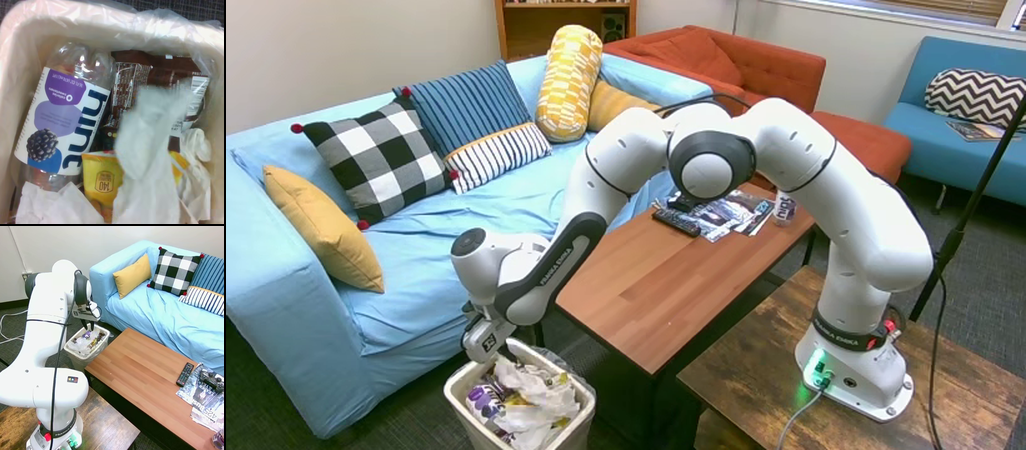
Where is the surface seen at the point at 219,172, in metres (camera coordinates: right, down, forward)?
(0.102, 0.058, 0.262)

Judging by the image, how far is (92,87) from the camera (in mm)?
266

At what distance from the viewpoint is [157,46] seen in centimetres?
26.2

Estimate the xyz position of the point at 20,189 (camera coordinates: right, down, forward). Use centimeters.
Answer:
(-8.5, 7.2, 26.8)

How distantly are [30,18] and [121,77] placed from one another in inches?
4.20

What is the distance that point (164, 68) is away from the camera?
28.9 centimetres

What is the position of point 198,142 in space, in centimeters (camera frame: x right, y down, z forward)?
(8.7, 3.0, 27.7)

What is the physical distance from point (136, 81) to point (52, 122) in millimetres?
99

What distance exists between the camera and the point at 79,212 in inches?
9.86

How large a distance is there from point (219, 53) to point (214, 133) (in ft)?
0.254

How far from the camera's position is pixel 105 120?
30.6 centimetres

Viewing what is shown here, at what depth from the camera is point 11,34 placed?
244 millimetres

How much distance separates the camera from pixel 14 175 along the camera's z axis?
274 millimetres

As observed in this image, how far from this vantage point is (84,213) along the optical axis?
25.1cm

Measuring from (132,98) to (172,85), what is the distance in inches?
1.77

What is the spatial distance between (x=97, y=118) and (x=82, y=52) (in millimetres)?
65

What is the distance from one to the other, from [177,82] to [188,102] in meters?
0.023

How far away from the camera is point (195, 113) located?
285 millimetres
